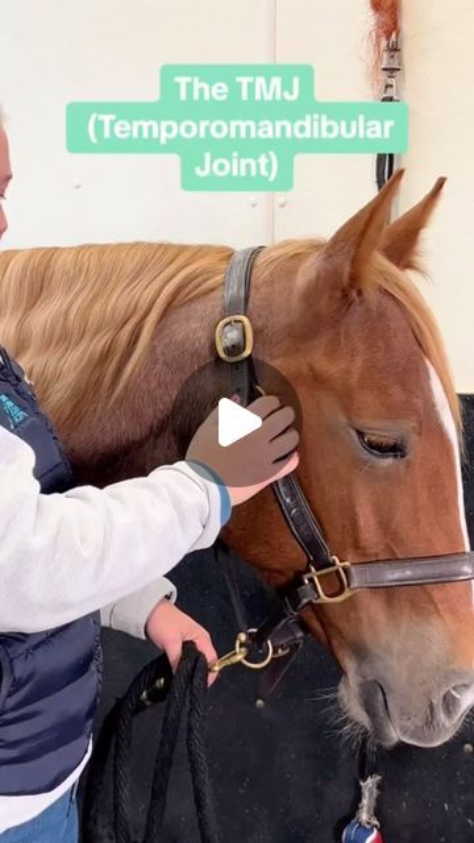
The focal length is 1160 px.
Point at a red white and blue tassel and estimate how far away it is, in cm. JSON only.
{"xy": [365, 815], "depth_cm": 134.9}
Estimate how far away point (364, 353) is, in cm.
93.7
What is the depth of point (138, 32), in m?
1.308
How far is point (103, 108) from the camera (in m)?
1.305
